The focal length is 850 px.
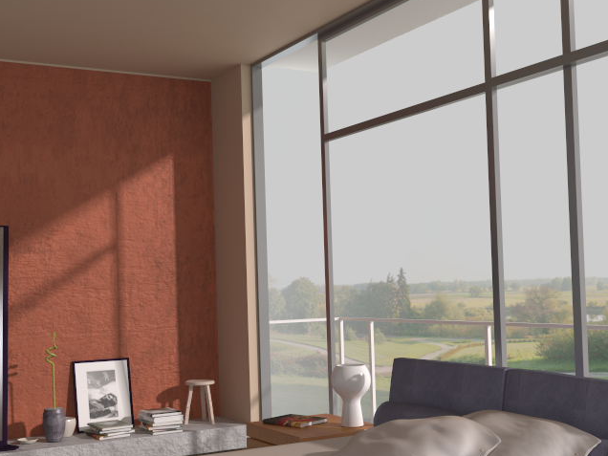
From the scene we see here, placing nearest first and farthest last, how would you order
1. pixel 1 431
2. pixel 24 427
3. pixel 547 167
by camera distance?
pixel 1 431 → pixel 24 427 → pixel 547 167

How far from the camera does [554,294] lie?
22713 mm

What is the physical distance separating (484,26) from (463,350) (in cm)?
1921

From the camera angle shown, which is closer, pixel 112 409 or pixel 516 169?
pixel 112 409

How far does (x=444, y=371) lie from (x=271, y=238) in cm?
1987

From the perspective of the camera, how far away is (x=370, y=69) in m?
23.9

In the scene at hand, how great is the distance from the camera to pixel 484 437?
3.37m

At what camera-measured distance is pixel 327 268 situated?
5968mm

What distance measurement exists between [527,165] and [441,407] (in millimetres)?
19785

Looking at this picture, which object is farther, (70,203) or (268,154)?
(268,154)

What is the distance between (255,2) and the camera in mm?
5412

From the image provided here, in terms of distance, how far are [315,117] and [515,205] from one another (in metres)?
5.99

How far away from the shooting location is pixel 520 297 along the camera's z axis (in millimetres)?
22846

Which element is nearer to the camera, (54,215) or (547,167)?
(54,215)

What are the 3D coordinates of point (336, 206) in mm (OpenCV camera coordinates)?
(915, -609, 23756)

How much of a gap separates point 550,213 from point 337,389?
63.4 ft

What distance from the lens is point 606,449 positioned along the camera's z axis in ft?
10.2

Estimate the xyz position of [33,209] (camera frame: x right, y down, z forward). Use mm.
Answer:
(-2088, -141, 6491)

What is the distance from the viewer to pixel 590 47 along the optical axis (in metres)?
3.98

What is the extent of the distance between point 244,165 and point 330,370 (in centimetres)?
186

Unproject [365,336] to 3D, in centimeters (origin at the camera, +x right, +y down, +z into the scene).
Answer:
(170, 301, 2340)

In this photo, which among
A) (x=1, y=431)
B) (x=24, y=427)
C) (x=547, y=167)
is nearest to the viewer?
(x=1, y=431)

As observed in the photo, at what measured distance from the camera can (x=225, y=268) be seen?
7.09m
